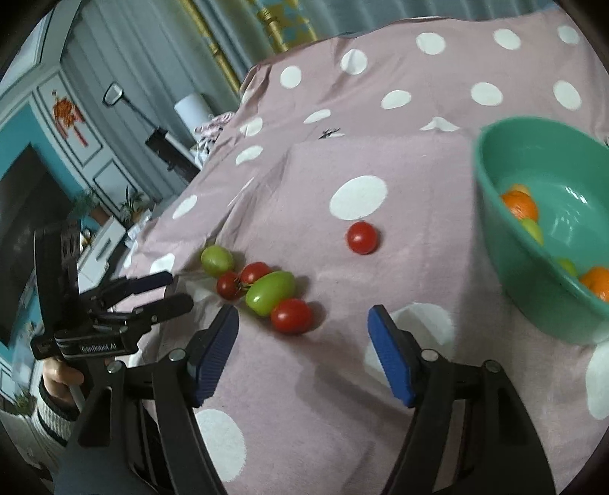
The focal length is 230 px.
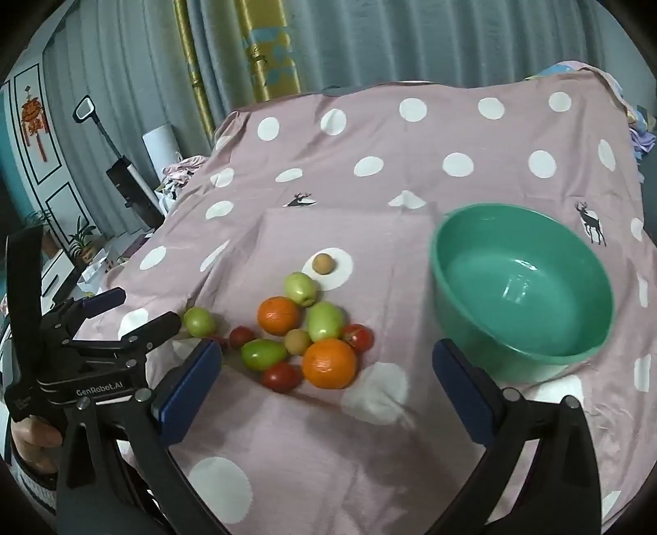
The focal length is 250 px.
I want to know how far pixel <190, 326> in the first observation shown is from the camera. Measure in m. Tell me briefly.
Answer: Maybe 0.19 m.
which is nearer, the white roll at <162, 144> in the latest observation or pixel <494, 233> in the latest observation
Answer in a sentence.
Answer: Pixel <494, 233> in the latest observation is closer to the camera.
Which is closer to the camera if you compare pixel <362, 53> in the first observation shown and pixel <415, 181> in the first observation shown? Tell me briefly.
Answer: Should be pixel <415, 181> in the first observation shown.
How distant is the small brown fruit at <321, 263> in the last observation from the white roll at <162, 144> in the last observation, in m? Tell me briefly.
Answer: 1.17 m
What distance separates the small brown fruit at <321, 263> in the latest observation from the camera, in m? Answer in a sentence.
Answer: The camera is 0.31 m from the small brown fruit at <321, 263> in the latest observation.
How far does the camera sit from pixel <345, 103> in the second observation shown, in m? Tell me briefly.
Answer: Around 0.53 m.
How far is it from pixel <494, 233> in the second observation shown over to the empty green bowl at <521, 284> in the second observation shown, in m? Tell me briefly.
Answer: Somewhere around 0.07 m.
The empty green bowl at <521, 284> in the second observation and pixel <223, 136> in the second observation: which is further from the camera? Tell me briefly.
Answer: pixel <223, 136> in the second observation
